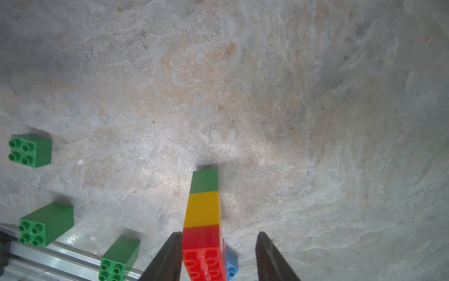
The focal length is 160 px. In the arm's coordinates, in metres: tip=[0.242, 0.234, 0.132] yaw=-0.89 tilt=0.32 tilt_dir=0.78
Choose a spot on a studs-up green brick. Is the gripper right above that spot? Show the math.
Studs-up green brick: at (42, 225)
Spot straight below the gripper: (222, 174)
Gap right in the image ≈ -0.222 m
Gap up in the image ≈ -0.055 m
Image right, in the arm's axes = (cos(yaw), sin(yaw)) = (cos(-0.89), sin(-0.89)) = (0.629, -0.777)
Image up, in the arm's axes = (-sin(yaw), cos(yaw)) = (0.777, 0.629)
Move = gap right × image right + gap up × image up = -0.222 × (0.629, -0.777) + (-0.055) × (0.777, 0.629) = (-0.182, 0.138) m
Goal = tip + move = (0.242, 0.234) + (-0.182, 0.138) = (0.060, 0.372) m
Distance to move = √((-0.182)² + 0.138²) = 0.228 m
Lined up (within 0.02 m)? 0.228 ≥ 0.02, so no
